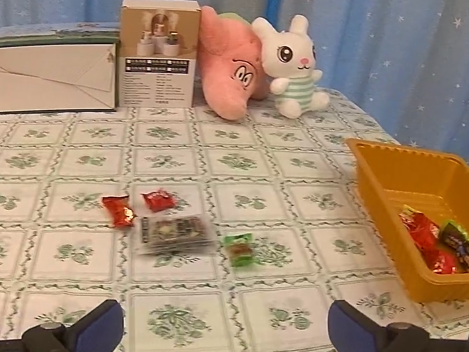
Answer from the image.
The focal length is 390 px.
Prompt: Do you think the pink plush @ x=231, y=71 is too wide for the gripper fingers if they open to 20 cm?
A: No
B: Yes
Response: A

Prompt: Relative to the pink plush @ x=231, y=71, tell me if the orange tray @ x=437, y=184 is right or left in the image.
A: left
B: right
Response: B

Prompt: Compared to the white bunny plush @ x=287, y=50, which way vertically is the orange tray @ x=437, y=184 in the image, down or up?
A: up
B: down
Response: B

Prompt: The white bunny plush @ x=287, y=50: which way does the orange tray @ x=437, y=184 have to move to get there, right or left?
A: right
B: left
Response: B

Prompt: On screen, must the pink plush @ x=231, y=71 move down or up to reach the orange tray @ x=437, y=184?
A: up
B: down
Response: B

